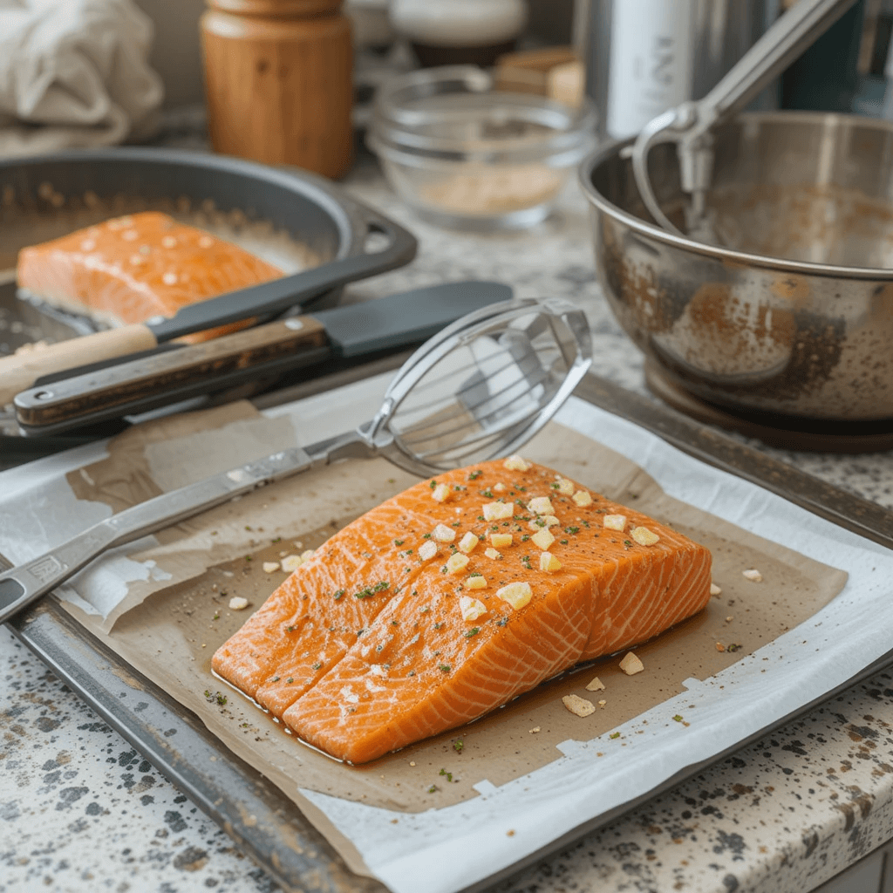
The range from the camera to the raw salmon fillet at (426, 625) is 51.1 centimetres.
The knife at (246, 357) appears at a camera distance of 64.4 centimetres.
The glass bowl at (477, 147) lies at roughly 85.1 centimetres from the camera.
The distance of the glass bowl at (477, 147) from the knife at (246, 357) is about 26.0 centimetres.
